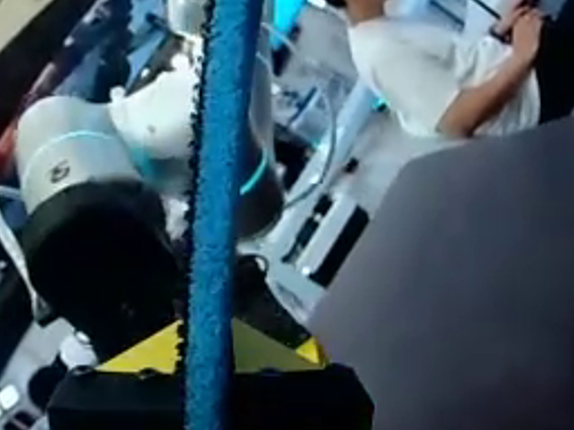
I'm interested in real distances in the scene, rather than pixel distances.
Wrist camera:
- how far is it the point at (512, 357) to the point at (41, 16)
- roughly 7.003 meters
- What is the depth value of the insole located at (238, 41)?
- roughly 0.057 meters
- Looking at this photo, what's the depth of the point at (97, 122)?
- roughly 0.367 meters
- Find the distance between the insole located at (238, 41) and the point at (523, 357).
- roughly 0.412 meters
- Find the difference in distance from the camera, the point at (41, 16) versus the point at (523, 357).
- roughly 5.250 meters
